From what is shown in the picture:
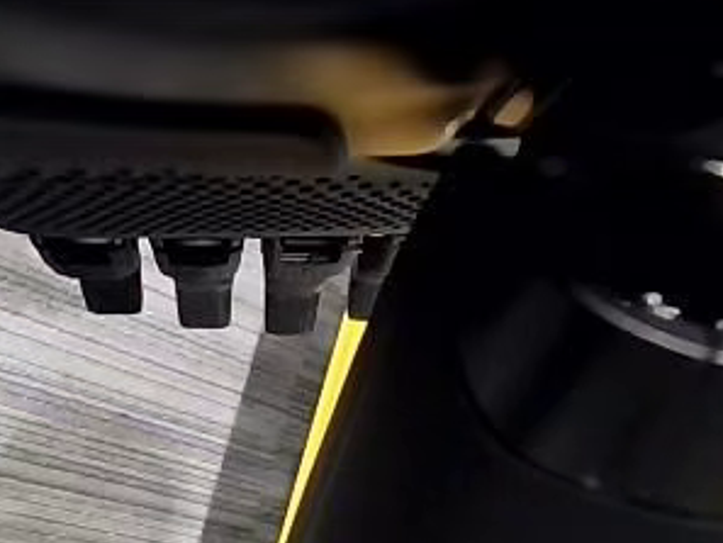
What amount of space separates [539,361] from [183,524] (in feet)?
2.121

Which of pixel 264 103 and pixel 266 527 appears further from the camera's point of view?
pixel 266 527

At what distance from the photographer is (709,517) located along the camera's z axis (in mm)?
68

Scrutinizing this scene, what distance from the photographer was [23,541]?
547 millimetres

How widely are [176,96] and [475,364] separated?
3.4 centimetres

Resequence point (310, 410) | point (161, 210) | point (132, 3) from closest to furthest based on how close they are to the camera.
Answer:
point (132, 3) → point (161, 210) → point (310, 410)

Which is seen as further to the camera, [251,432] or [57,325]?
[251,432]

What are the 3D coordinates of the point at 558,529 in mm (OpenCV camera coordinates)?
(18, 24, 68)

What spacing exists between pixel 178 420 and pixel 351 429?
1.978 feet

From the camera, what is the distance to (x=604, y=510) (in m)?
0.067

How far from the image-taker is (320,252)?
0.552 feet

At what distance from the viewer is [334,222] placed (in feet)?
0.353

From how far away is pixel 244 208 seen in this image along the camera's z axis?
3.95 inches

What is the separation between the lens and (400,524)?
0.240 feet

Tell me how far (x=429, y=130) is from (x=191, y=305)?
0.159 metres

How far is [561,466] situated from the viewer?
0.066 m

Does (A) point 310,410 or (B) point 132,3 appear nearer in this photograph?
(B) point 132,3

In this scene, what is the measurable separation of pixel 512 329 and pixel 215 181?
0.132ft

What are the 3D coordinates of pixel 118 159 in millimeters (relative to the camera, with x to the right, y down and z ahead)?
(-24, -11, 72)

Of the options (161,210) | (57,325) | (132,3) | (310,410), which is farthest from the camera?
(310,410)

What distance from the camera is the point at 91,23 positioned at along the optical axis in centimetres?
5.3

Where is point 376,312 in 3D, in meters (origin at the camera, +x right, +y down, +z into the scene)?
(0.001, 0.005, 0.080)
